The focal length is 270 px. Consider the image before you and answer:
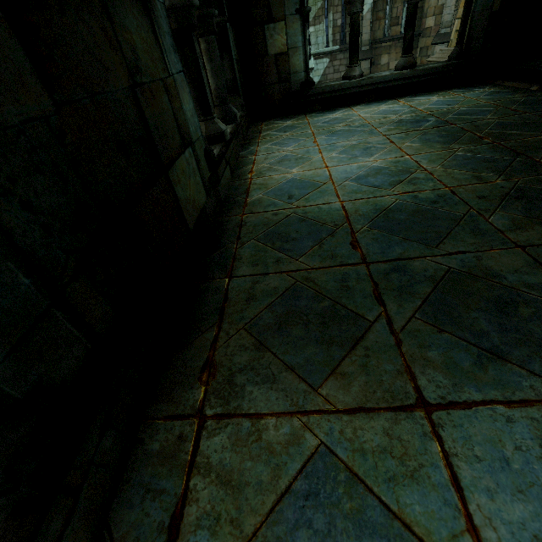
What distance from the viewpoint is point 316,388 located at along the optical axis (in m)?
1.12

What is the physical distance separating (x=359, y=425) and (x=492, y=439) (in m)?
0.42

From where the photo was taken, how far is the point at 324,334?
131 centimetres

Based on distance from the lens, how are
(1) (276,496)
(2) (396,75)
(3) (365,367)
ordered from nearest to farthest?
(1) (276,496) → (3) (365,367) → (2) (396,75)

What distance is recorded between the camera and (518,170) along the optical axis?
7.48ft

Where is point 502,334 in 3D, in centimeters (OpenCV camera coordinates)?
(100, 28, 117)

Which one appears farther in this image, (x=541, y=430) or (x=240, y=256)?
(x=240, y=256)

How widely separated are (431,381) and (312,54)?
21.5m

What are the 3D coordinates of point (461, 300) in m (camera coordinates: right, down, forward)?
(0.95, 0.15, 1.35)

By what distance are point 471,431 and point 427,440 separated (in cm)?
15

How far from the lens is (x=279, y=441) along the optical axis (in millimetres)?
988

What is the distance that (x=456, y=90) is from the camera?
198 inches

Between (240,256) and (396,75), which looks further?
(396,75)

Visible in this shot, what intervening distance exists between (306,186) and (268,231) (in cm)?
85

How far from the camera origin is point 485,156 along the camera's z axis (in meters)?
2.60

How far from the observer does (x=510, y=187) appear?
6.87 ft

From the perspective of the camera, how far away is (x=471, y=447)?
889mm

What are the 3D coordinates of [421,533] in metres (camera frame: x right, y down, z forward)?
(0.42, 0.73, 0.76)

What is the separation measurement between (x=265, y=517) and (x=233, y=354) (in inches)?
24.2

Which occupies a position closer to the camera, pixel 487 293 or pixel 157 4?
pixel 487 293

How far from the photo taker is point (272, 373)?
1.20m

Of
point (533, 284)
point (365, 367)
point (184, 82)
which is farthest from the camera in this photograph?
point (184, 82)

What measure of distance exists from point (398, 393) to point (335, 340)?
332mm
